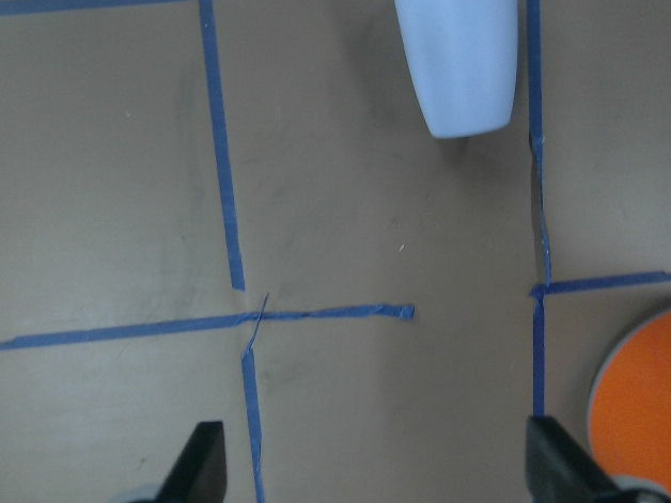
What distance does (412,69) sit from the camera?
1.095 feet

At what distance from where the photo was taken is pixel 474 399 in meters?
0.414

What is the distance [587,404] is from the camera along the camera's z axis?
42.1 cm

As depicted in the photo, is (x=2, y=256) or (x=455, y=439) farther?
(x=455, y=439)

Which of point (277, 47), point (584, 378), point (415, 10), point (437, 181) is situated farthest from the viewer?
point (584, 378)

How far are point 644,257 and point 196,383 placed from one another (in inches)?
14.87

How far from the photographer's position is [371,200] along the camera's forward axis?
1.253 feet

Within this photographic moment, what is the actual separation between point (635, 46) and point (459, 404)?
1.026ft

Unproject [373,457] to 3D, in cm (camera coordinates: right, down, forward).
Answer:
(3.2, 17.3, 41.6)

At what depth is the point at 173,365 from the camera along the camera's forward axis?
392 mm

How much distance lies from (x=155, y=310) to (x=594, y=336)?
14.04 inches

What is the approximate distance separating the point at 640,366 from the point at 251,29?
39.0cm

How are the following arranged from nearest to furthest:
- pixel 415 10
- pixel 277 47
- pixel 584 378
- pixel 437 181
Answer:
pixel 415 10 < pixel 277 47 < pixel 437 181 < pixel 584 378

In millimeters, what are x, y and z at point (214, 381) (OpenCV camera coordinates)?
(-97, 104, 396)

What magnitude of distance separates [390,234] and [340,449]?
18.4 centimetres

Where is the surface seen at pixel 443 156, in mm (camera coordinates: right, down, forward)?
(83, -73, 381)

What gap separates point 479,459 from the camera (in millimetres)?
423

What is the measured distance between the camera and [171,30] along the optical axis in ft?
1.155

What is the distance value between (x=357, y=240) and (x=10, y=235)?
0.260m

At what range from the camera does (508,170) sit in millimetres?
386

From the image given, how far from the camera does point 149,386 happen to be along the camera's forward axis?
15.48 inches

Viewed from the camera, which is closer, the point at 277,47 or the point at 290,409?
the point at 277,47

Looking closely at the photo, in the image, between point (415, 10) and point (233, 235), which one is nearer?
point (415, 10)
